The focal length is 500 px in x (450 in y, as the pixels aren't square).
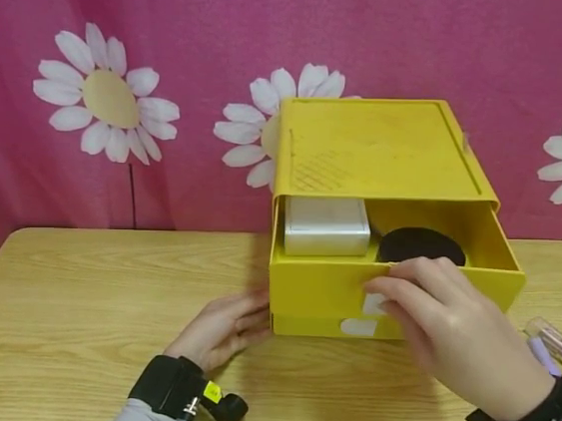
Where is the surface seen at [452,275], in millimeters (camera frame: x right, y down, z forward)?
(111, 47, 328)

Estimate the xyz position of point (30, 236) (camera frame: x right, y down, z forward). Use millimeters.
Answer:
(-358, 41, 693)

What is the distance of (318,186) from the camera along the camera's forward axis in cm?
44.3

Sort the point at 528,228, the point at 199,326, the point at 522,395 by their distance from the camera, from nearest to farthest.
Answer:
the point at 522,395 → the point at 199,326 → the point at 528,228

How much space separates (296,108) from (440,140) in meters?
0.157

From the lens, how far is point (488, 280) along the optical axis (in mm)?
360

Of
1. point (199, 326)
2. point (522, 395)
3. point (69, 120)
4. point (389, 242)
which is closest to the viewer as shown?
point (522, 395)

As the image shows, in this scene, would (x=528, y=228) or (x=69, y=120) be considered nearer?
(x=69, y=120)

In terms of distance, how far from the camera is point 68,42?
0.562 meters

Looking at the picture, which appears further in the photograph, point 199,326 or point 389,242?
point 389,242

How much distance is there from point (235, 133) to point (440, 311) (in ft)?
1.233

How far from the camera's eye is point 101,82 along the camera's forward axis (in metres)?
0.601

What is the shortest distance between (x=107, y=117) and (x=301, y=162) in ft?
0.967

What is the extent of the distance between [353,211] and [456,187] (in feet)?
0.298

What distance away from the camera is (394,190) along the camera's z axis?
1.454 ft

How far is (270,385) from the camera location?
0.509 meters

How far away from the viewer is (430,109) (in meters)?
0.560

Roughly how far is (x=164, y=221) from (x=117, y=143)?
137 mm

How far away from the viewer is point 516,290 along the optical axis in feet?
1.196

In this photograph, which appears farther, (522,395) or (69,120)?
(69,120)

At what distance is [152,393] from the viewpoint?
42.6 centimetres

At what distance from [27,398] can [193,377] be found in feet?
0.603

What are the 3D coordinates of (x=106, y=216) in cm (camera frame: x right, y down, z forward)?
(-25.4, 0.9, 71.6)
